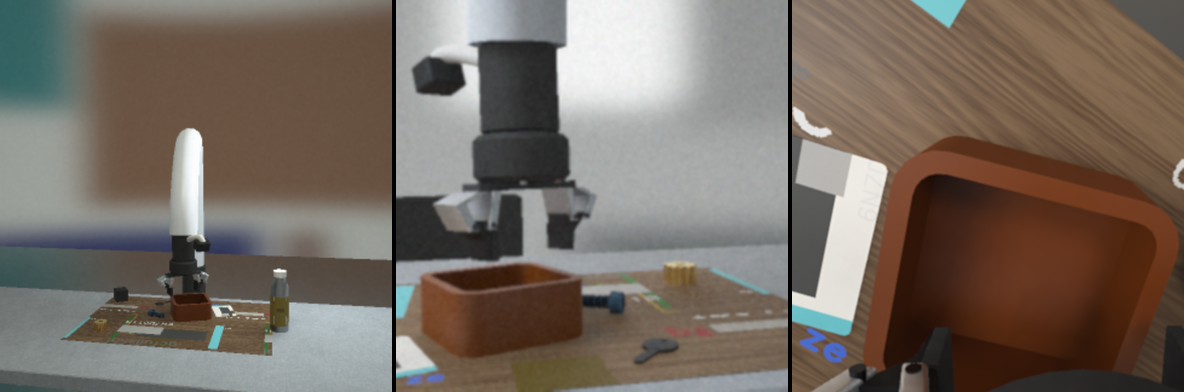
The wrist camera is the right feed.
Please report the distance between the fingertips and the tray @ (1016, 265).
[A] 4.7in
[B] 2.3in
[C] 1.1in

B

